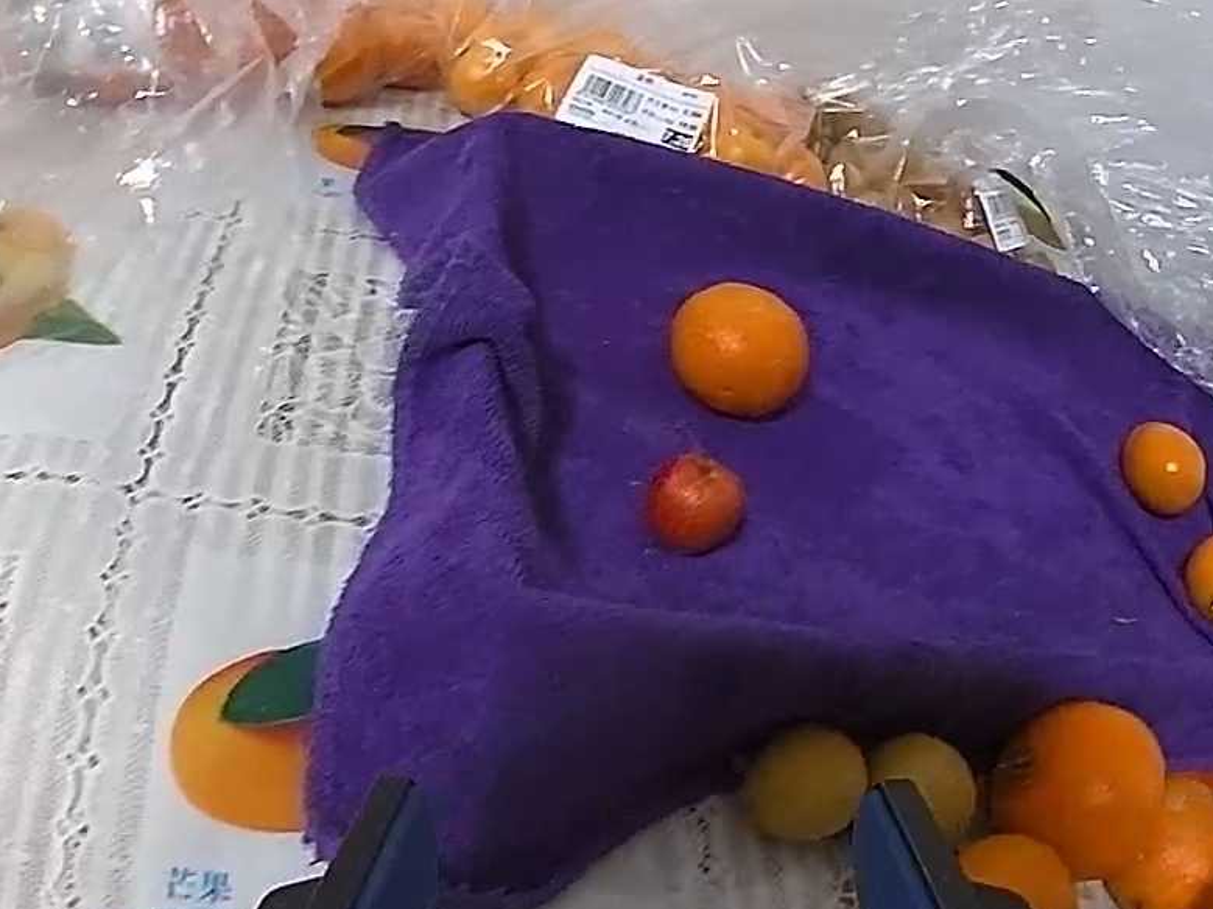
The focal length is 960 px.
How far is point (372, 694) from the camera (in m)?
0.168
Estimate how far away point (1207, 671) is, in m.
0.220
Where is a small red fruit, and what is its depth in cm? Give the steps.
Position in the image: (696, 505)
Edge pixels: (696, 453), (696, 554)
Apparent size = 554 - 453 = 101 px
Physical size: about 2.4 cm
Depth = focal length * physical size / apparent size = 960 * 2.4 / 101 = 22.8 cm
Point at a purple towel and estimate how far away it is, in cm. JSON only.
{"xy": [864, 551], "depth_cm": 25.6}
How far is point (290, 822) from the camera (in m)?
0.158
